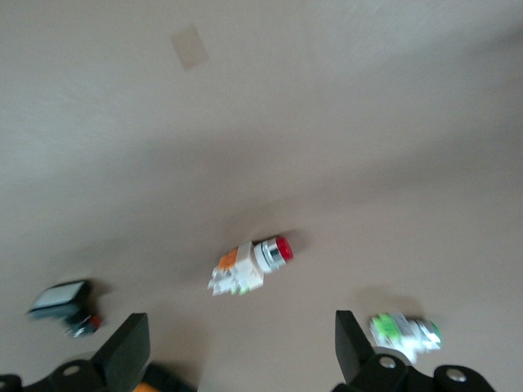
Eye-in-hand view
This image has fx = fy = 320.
- Does the ray from the fingers go within 2 cm of the button at 249,265? (yes/no)
- yes
- What advance is still needed to bring the fingertips level with the white cap at 60,298?
- 14.7 cm
- distance left right from fingers to the white cap at 60,298?
- left by 19.4 cm
- gripper pushed 6 cm where it points... still short of the button at 249,265? (yes/no)
- yes
